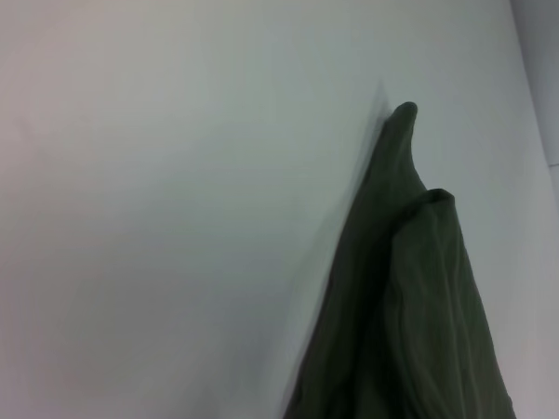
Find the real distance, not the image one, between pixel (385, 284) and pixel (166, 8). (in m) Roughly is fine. about 0.15 m
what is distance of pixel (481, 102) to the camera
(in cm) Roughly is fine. about 54 cm
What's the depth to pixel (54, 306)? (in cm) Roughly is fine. about 11 cm
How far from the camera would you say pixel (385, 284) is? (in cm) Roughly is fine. about 25 cm
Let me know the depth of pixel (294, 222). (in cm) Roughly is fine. about 20 cm
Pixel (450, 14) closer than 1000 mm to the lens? yes
